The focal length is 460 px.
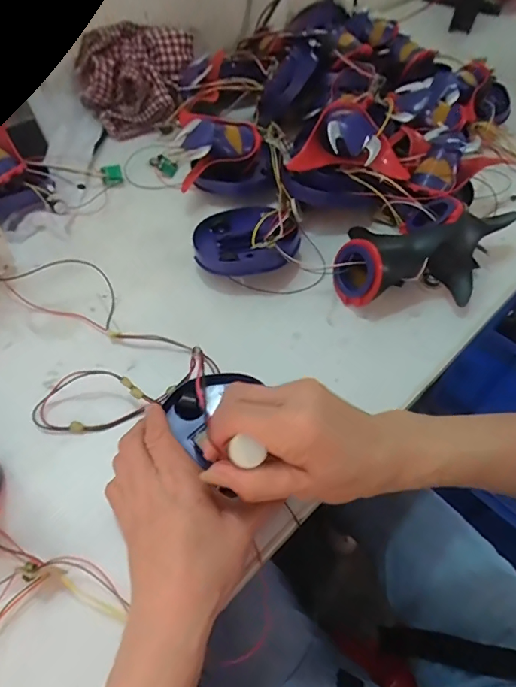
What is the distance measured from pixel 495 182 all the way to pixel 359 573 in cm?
74.8

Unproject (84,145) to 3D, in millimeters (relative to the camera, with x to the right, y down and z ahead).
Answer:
(-219, -251, 581)

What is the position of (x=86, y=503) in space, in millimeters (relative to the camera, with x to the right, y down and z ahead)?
(-125, 116, 334)

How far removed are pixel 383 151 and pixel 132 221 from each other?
11.44 inches

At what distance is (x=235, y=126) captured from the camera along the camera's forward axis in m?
0.519

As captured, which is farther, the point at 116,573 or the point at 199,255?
the point at 199,255

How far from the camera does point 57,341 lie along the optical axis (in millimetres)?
421

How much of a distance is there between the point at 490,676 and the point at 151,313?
0.446m

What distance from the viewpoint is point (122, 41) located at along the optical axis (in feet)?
1.943

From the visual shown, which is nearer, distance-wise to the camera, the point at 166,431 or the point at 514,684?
the point at 166,431

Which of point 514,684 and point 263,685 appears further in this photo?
point 263,685

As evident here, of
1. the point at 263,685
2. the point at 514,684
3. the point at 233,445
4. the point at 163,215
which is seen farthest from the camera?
the point at 163,215

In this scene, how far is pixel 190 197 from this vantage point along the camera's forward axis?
54.3 centimetres

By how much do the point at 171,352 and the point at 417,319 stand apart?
236 millimetres

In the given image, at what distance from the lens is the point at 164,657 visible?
233 millimetres

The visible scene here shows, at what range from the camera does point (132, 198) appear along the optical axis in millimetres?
545

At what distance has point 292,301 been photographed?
453 mm

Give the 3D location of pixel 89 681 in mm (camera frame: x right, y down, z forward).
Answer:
(-103, 206, 280)

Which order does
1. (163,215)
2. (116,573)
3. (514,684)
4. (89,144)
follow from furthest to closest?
(89,144) > (163,215) > (514,684) > (116,573)

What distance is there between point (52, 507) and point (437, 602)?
1.258 ft

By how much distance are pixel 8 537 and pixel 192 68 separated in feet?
1.911

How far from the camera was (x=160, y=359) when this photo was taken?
41.2 cm

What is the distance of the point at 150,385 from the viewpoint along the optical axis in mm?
399
